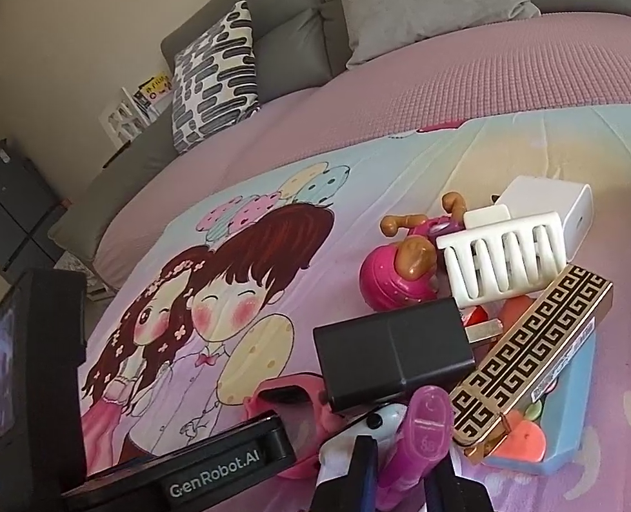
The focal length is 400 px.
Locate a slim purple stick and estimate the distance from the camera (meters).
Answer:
(428,419), 0.084 meters

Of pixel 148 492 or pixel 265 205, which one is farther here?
pixel 265 205

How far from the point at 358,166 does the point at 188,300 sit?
0.19 m

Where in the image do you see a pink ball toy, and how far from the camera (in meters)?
(395, 276), 0.176 meters

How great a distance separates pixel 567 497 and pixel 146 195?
47.80 inches

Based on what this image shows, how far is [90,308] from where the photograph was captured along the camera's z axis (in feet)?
8.36

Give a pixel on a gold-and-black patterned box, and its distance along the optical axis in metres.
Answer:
[537, 353], 0.108 metres

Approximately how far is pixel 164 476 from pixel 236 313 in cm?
19.0

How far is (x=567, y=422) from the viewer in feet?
0.34

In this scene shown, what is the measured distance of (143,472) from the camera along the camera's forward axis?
9.9 centimetres

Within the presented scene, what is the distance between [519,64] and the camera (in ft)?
1.28

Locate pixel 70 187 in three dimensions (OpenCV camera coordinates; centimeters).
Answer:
(-171.7, -56.3, 237.7)

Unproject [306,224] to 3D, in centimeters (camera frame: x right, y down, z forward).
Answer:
(-0.7, -2.6, 32.3)

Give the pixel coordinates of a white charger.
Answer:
(557, 203)

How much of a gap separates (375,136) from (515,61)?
20.0cm

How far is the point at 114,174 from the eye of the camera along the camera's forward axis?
53.96 inches

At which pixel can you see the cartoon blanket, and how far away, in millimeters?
(182, 340), 316 millimeters

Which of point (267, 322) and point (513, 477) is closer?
point (513, 477)

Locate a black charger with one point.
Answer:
(395, 356)

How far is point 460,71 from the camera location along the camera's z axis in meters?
0.45

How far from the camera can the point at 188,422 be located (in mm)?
237

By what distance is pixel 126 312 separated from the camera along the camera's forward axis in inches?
16.95

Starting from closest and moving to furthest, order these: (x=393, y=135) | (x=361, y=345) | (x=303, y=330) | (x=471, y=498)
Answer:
(x=471, y=498) < (x=361, y=345) < (x=303, y=330) < (x=393, y=135)
